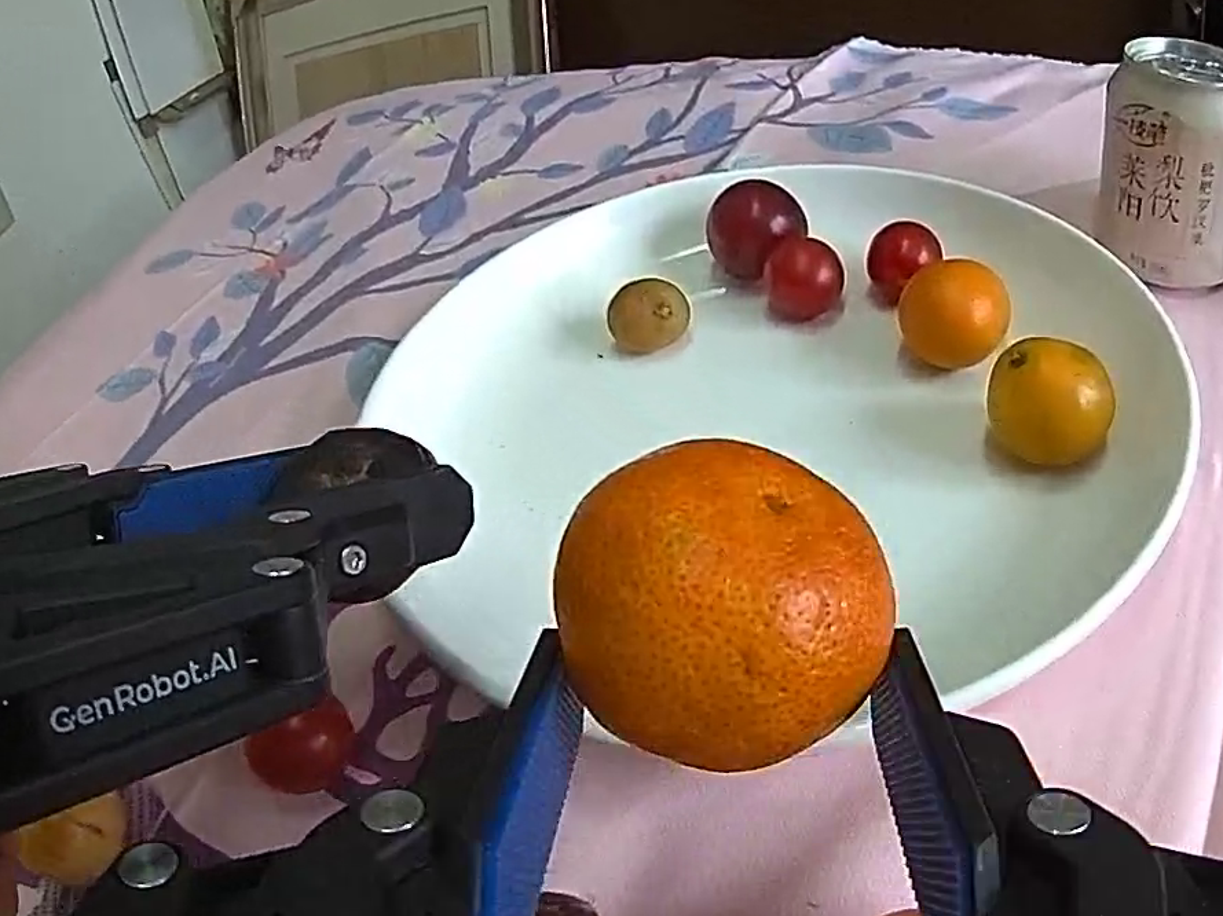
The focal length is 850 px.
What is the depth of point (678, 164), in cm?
43.1
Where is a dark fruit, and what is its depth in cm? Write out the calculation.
Position in the image: (758, 211)
Edges: (714, 259), (786, 191)
Size in the image = √((786 - 714)² + (259 - 191)²) = 99 px
Actual size ≈ 3.8 cm
Depth = focal length × actual size / size in the image = 850 × 3.8 / 99 = 32.6 cm
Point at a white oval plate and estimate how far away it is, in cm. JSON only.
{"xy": [1010, 559], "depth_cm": 21.6}
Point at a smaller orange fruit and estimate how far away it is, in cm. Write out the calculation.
Position in the image: (956, 311)
Edges: (897, 314), (1010, 314)
Size in the image = 1010 - 897 = 113 px
Actual size ≈ 3.6 cm
Depth = focal length × actual size / size in the image = 850 × 3.6 / 113 = 27.1 cm
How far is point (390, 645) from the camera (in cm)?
23.1
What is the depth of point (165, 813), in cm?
19.2
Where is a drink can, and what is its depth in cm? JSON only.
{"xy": [1186, 124], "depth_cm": 25.7}
